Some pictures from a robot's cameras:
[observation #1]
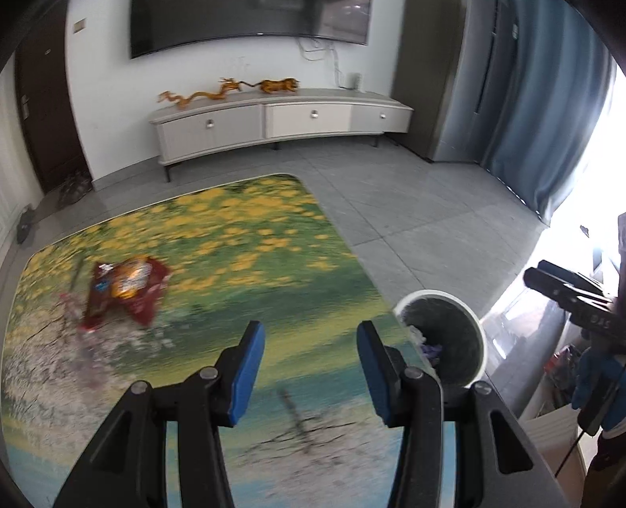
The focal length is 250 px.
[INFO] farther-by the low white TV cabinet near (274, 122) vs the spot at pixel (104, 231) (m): 1.006
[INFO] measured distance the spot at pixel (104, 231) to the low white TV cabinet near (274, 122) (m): 1.262
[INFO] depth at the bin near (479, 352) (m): 0.417
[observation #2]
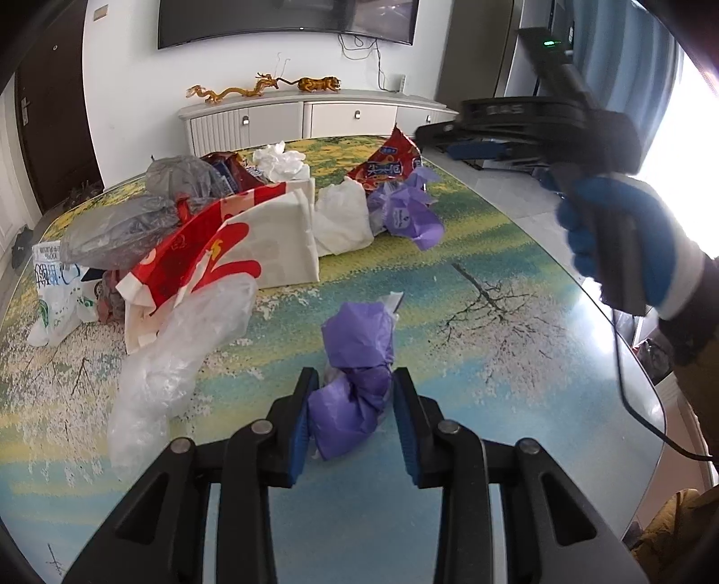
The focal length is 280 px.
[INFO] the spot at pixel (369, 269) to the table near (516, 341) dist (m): 0.112
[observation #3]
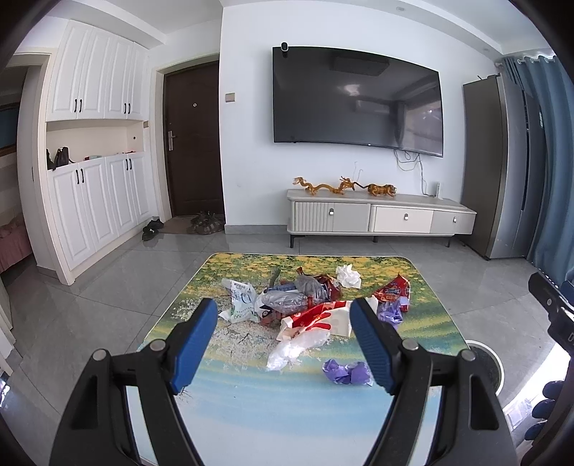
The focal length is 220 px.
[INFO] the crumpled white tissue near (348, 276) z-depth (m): 0.487
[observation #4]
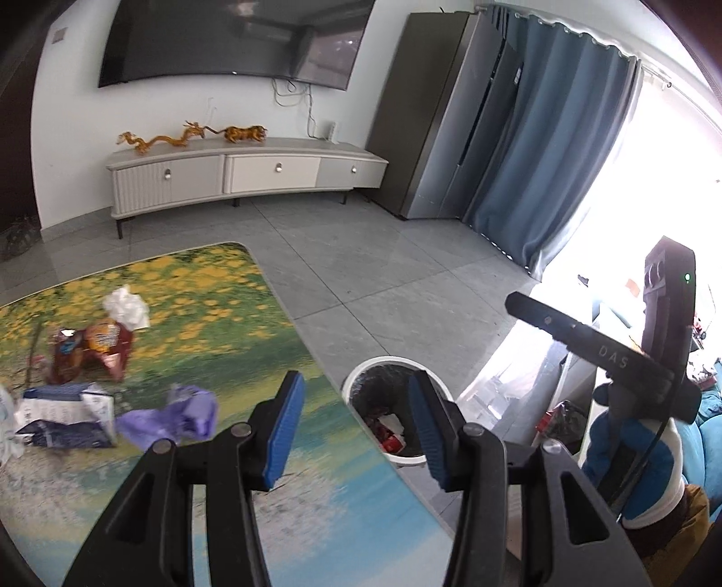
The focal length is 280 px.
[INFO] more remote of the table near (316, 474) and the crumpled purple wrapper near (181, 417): table
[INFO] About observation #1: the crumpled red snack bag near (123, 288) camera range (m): 0.183
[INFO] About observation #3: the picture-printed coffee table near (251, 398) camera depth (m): 0.241
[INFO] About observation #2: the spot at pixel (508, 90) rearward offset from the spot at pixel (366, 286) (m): 1.028
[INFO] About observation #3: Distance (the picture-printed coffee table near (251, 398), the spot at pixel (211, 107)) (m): 2.720
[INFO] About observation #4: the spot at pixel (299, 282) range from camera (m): 1.148
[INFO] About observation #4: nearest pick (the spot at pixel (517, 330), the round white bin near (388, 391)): round white bin near (388, 391)
